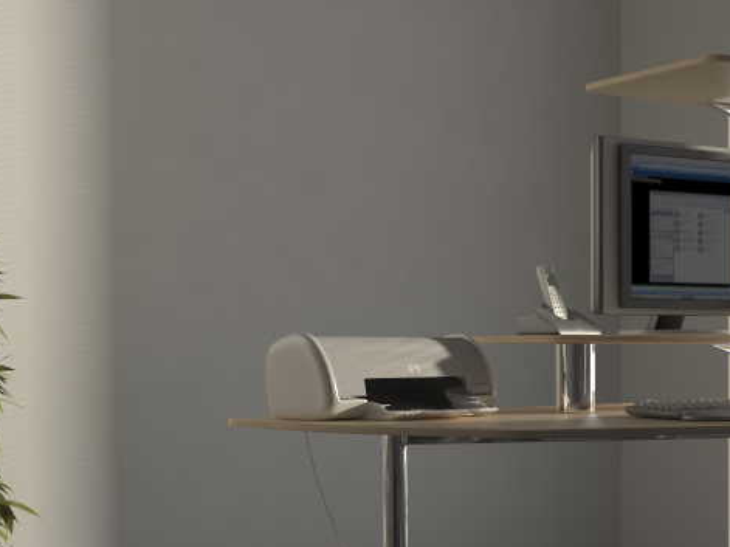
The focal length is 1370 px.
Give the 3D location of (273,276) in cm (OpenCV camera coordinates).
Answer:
(-28, 1, 426)

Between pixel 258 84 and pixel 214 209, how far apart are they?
16.3 inches

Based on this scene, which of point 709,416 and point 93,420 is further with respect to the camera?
point 93,420

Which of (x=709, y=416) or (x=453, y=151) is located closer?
(x=709, y=416)

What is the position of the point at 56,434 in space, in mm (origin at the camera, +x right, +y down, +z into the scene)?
(-855, 451, 3875)

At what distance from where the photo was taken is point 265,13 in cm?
430

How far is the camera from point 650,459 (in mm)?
4848

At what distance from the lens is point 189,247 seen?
412 centimetres

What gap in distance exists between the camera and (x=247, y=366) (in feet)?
13.8

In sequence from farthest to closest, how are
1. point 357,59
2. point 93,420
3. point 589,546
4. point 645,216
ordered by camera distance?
point 589,546 → point 357,59 → point 93,420 → point 645,216

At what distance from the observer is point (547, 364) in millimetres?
4813

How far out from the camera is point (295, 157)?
4.32 metres

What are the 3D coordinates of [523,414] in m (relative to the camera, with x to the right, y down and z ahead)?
(0.31, 0.28, 2.67)

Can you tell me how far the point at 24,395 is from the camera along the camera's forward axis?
151 inches

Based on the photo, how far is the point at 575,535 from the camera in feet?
15.9

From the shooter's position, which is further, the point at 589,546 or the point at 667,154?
the point at 589,546

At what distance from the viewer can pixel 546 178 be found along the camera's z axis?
191 inches

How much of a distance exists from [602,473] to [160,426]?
68.0 inches

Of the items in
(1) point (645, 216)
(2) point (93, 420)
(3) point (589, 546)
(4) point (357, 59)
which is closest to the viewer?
(1) point (645, 216)

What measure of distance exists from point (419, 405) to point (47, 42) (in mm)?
1827

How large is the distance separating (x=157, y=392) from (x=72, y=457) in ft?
1.02

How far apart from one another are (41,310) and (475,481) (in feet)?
5.19

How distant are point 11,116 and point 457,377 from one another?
1681 mm
